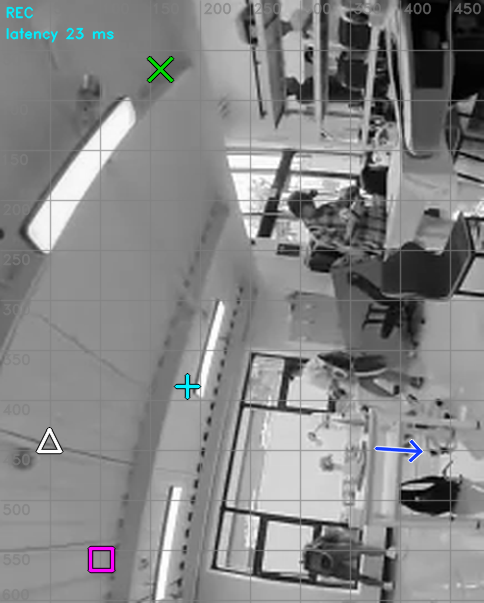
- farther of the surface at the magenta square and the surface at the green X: The surface at the green X
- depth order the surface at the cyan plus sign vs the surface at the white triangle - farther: The surface at the cyan plus sign
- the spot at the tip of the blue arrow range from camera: 3.01 m
